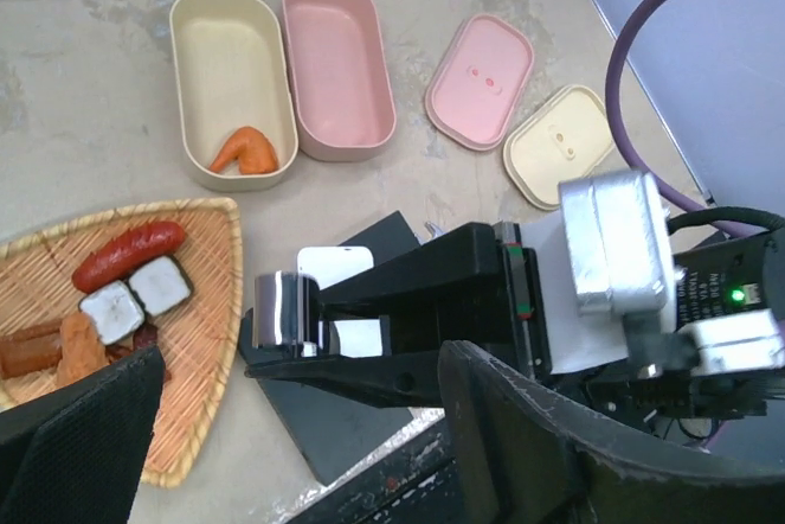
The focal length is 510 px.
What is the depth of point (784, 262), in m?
0.182
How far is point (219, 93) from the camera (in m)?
0.495
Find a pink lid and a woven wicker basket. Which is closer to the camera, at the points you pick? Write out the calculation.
Pink lid: at (477, 85), depth ≈ 59.5 cm
Woven wicker basket: at (6, 291), depth ≈ 38.4 cm
Comparison: 38.4 < 59.5
Closer to the camera: woven wicker basket
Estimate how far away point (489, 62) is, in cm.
60.9
